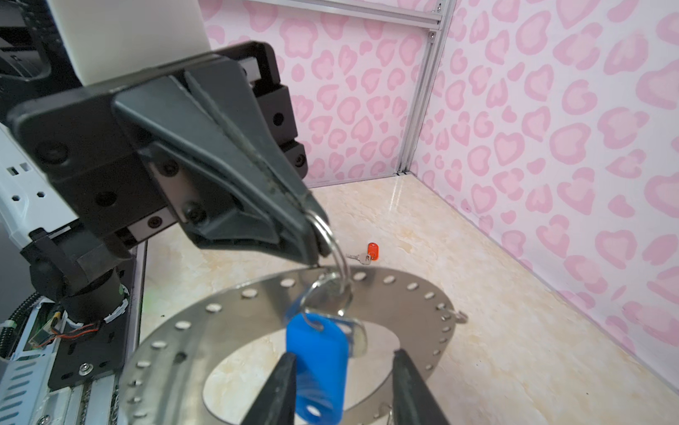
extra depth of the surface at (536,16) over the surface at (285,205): 0.473 m
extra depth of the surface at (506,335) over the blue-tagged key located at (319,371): 0.375 m
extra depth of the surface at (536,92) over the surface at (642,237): 0.112 m
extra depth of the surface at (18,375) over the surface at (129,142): 0.240 m
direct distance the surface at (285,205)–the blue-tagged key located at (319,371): 0.053 m
